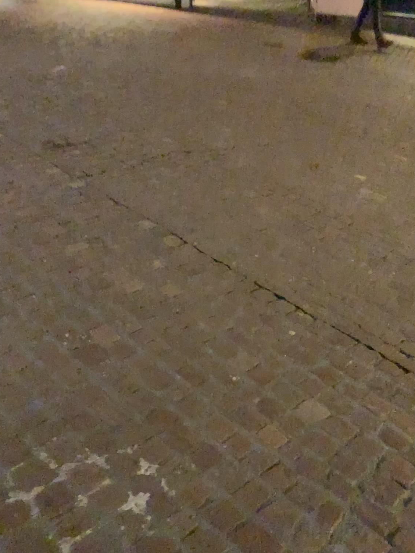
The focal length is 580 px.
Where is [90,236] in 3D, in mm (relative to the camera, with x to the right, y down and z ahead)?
(-565, -193, 2826)

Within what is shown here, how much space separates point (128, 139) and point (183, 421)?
279 centimetres

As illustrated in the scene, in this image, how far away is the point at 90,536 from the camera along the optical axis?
142 cm

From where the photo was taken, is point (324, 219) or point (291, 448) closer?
point (291, 448)

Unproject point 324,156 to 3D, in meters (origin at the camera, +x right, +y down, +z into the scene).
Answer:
(0.88, -0.90, 4.37)

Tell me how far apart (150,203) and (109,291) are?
97 centimetres

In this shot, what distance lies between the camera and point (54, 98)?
4687 millimetres

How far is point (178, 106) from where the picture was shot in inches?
194

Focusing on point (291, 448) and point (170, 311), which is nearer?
point (291, 448)

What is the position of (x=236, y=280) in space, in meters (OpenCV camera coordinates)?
(0.13, 0.02, 2.60)

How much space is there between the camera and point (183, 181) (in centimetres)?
360

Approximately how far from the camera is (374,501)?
158 cm

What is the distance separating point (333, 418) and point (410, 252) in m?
1.47

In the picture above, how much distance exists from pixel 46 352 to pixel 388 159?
3.31 m

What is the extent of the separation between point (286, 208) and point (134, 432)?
79.1 inches

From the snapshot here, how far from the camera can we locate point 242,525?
1.48 m

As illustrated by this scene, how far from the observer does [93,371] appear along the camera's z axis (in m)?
1.96

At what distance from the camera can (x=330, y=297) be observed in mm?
2558

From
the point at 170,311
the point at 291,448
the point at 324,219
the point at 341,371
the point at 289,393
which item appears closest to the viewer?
the point at 291,448

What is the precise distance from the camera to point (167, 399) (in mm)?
1876

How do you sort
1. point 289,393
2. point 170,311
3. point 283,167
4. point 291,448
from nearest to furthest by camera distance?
point 291,448 < point 289,393 < point 170,311 < point 283,167

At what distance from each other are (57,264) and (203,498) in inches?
54.0

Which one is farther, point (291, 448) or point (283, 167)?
point (283, 167)
